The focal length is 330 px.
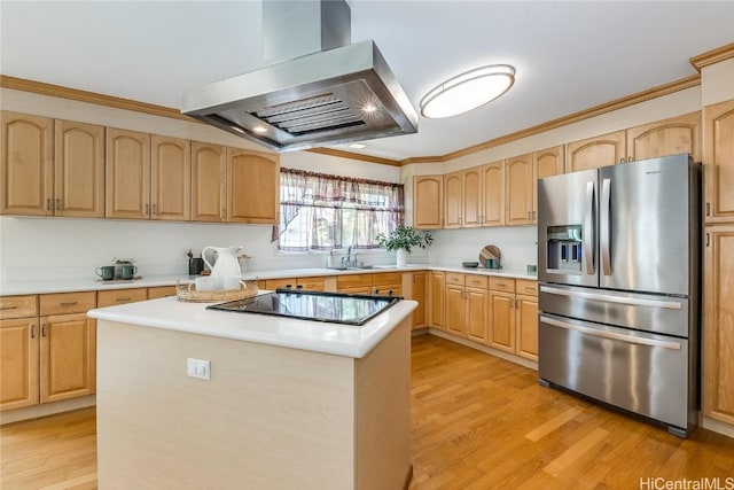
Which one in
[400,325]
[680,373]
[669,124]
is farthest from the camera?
[669,124]

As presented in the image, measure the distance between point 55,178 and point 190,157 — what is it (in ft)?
3.29

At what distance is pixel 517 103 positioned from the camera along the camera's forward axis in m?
2.94

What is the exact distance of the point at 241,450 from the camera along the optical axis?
129 cm

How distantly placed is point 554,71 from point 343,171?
277cm

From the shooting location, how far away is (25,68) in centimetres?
236

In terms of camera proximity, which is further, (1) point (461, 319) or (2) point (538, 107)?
(1) point (461, 319)

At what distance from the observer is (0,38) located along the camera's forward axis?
201cm

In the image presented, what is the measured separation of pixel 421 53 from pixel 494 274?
7.65 feet

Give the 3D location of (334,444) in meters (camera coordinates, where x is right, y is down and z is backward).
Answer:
(-0.11, 0.68, -1.12)

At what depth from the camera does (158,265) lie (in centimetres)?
324

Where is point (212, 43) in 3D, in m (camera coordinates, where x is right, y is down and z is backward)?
(-0.97, -1.27, -2.07)

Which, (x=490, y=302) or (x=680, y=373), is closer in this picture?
(x=680, y=373)

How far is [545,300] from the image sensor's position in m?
2.93

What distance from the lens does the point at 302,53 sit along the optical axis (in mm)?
1458

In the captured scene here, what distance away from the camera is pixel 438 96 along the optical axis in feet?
9.00

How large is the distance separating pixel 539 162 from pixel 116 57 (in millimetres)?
3779

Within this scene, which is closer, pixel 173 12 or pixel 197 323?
pixel 197 323

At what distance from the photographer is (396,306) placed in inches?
63.8

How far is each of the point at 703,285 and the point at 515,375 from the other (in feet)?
5.32

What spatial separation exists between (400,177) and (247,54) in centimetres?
321

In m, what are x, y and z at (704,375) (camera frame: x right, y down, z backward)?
(2.27, 0.88, -2.21)

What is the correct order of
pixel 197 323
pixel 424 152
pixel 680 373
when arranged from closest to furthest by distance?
pixel 197 323 → pixel 680 373 → pixel 424 152
